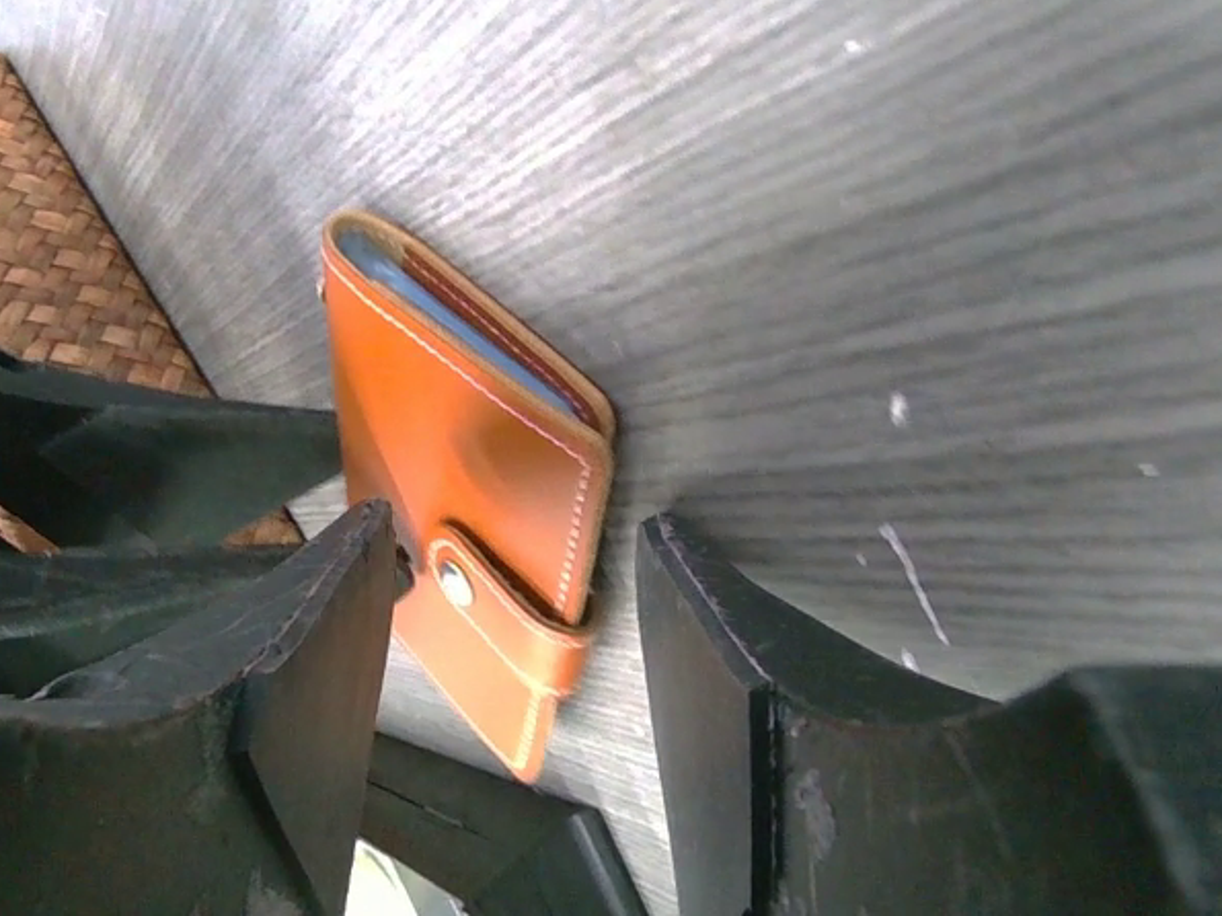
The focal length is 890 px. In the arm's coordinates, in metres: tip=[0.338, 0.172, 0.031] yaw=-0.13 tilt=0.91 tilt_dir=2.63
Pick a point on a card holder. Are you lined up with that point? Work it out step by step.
Card holder: at (475, 422)
Where the gripper would land if lowered straight down: (543, 511)
Offset right in the image ≈ -0.017 m
Offset up in the image ≈ 0.011 m
Image right, in the arm's axes = (cos(yaw), sin(yaw)) = (cos(-0.13), sin(-0.13)) = (0.992, -0.130)
Image up, in the arm's axes = (-sin(yaw), cos(yaw)) = (0.130, 0.992)
Move = offset right × image right + offset up × image up = -0.017 × (0.992, -0.130) + 0.011 × (0.130, 0.992) = (-0.015, 0.013) m
Target = tip + move = (0.338, 0.172) + (-0.015, 0.013) = (0.323, 0.185) m
Length of the move = √((-0.015)² + 0.013²) = 0.01985 m
Lined up (within 0.02 m)? 0.01985 < 0.02, so yes
